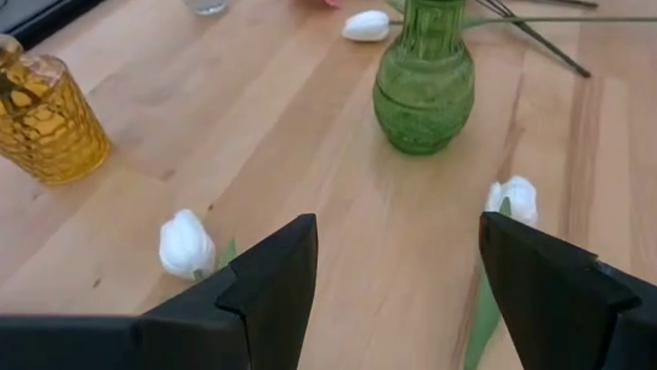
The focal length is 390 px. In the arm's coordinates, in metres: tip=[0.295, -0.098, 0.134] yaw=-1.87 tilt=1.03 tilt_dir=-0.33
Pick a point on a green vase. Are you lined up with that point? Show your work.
Green vase: at (424, 79)
Where the gripper would land if lowered straight down: (367, 362)
Error right in the image ≈ 0.035 m
Error up in the image ≈ 0.153 m
Image right, in the arm's axes = (cos(yaw), sin(yaw)) = (cos(-1.87), sin(-1.87)) = (-0.295, -0.956)
Image up, in the arm's axes = (-sin(yaw), cos(yaw)) = (0.956, -0.295)
Move = error right · image right + error up · image up = 0.035 · (-0.295, -0.956) + 0.153 · (0.956, -0.295) = (0.136, -0.079) m
New position = tip + move = (0.295, -0.098) + (0.136, -0.079) = (0.431, -0.177) m
Distance to move = √(0.136² + (-0.079)²) = 0.157 m
Lined up (within 0.02 m)? 0.157 ≥ 0.02, so no
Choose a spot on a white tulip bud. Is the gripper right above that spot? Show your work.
White tulip bud: at (188, 251)
Where the gripper would land if lowered straight down: (367, 362)
Error right in the image ≈ -0.109 m
Error up in the image ≈ 0.056 m
Image right, in the arm's axes = (cos(yaw), sin(yaw)) = (cos(-1.87), sin(-1.87)) = (-0.295, -0.956)
Image up, in the arm's axes = (-sin(yaw), cos(yaw)) = (0.956, -0.295)
Move = error right · image right + error up · image up = -0.109 · (-0.295, -0.956) + 0.056 · (0.956, -0.295) = (0.086, 0.088) m
New position = tip + move = (0.295, -0.098) + (0.086, 0.088) = (0.381, -0.010) m
Distance to move = √(0.086² + 0.088²) = 0.123 m
Lined up (within 0.02 m)? 0.123 ≥ 0.02, so no
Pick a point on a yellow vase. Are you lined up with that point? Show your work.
Yellow vase: at (32, 118)
Where the gripper would land if lowered straight down: (367, 362)
Error right in the image ≈ -0.227 m
Error up in the image ≈ 0.136 m
Image right, in the arm's axes = (cos(yaw), sin(yaw)) = (cos(-1.87), sin(-1.87)) = (-0.295, -0.956)
Image up, in the arm's axes = (-sin(yaw), cos(yaw)) = (0.956, -0.295)
Move = error right · image right + error up · image up = -0.227 · (-0.295, -0.956) + 0.136 · (0.956, -0.295) = (0.197, 0.177) m
New position = tip + move = (0.295, -0.098) + (0.197, 0.177) = (0.492, 0.079) m
Distance to move = √(0.197² + 0.177²) = 0.265 m
Lined up (within 0.02 m)? 0.265 ≥ 0.02, so no
